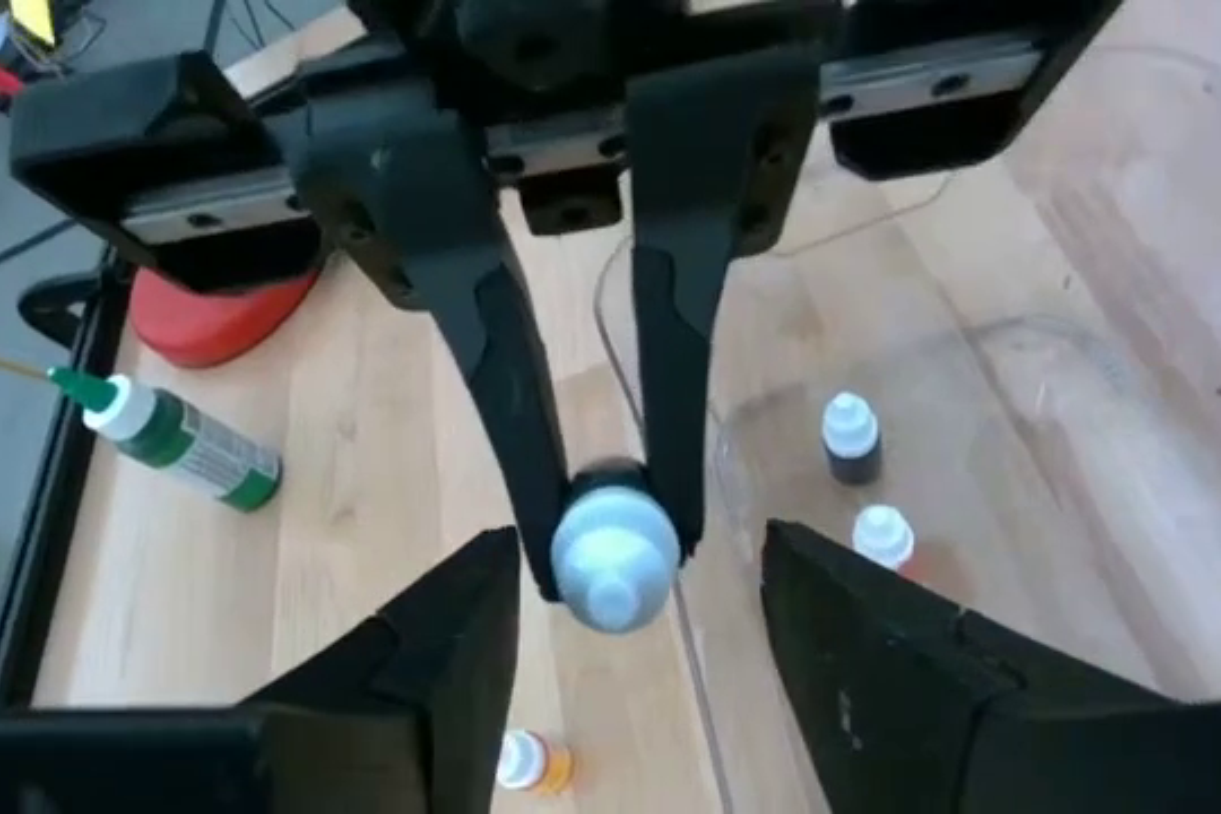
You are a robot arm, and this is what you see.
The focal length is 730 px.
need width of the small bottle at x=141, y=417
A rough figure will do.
33 mm

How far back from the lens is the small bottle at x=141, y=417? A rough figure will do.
323 mm

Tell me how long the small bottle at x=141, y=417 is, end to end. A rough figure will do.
115 mm

